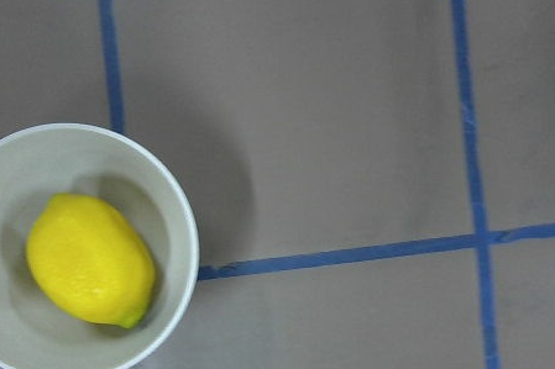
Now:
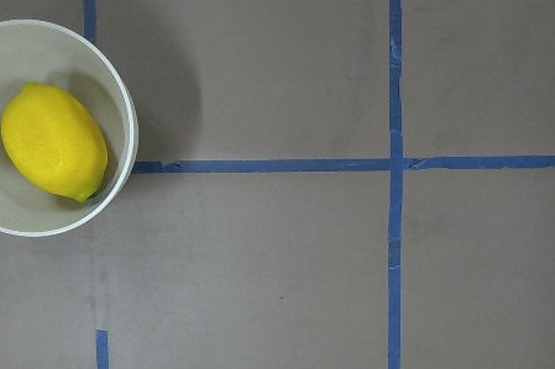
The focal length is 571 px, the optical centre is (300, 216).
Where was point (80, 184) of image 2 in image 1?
[129, 307]
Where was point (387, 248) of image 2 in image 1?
[481, 336]
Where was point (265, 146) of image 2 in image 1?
[331, 235]
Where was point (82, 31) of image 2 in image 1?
[111, 126]
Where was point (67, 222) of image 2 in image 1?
[121, 358]
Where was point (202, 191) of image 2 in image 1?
[263, 295]
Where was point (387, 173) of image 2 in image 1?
[472, 250]
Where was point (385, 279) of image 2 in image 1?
out of view
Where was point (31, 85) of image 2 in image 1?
[58, 197]
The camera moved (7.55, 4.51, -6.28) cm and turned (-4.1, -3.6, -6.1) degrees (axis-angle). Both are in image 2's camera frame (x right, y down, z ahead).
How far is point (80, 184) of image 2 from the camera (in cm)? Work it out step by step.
Same point in image 1: (129, 307)
Lens distortion: small
With the camera's turn undone = (129, 307) rotated by (4.1, 3.6, 6.1) degrees = (162, 248)
Shift in x = 162 - 80 = 82 px
Pixels from centre = 162 - 300 = -138 px
Depth = (focal length × move right - pixels from centre × move ahead) / shift = (571 × 7.55 - (-138) × (-6.28)) / 82 = (4311.05 - 866.64) / 82 = 3444.41 / 82 = 42.0 cm
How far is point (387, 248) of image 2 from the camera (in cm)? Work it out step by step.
Same point in image 1: (481, 336)
Lens distortion: small
With the camera's turn undone = (481, 336) rotated by (4.1, 3.6, 6.1) degrees = (507, 317)
Shift in x = 507 - 387 = 120 px
Pixels from centre = 507 - 300 = 207 px
Depth = (focal length × move right - pixels from centre × move ahead) / shift = (571 × 7.55 - 207 × (-6.28)) / 120 = (4311.05 - (-1299.96)) / 120 = 5611.01 / 120 = 46.8 cm
